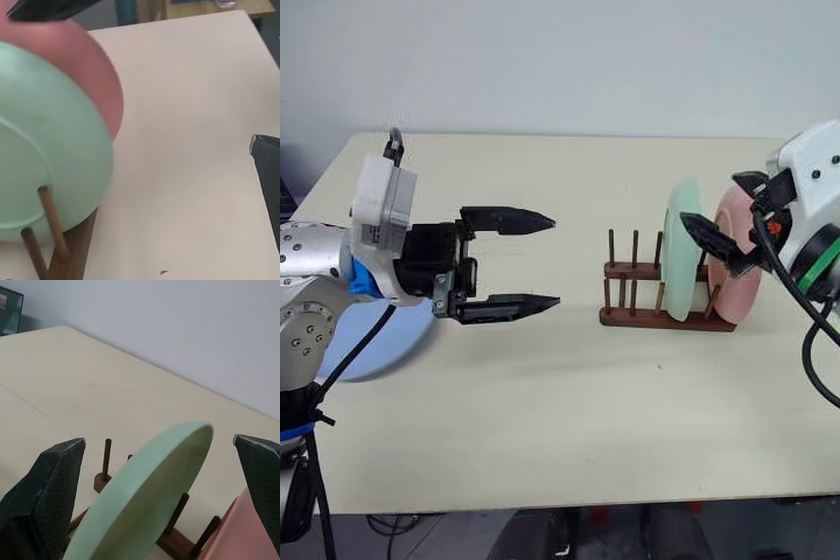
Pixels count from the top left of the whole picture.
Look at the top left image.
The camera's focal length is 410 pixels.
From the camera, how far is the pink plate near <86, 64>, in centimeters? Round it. Somewhere near 28 centimeters.
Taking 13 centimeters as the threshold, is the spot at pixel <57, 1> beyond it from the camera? Yes.
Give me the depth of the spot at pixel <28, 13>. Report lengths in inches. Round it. About 8 inches from the camera.
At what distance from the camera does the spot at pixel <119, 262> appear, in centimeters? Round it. Maybe 33 centimeters.
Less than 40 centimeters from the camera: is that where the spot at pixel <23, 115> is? Yes.
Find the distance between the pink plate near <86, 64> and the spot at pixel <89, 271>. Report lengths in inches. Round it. I get 6 inches.
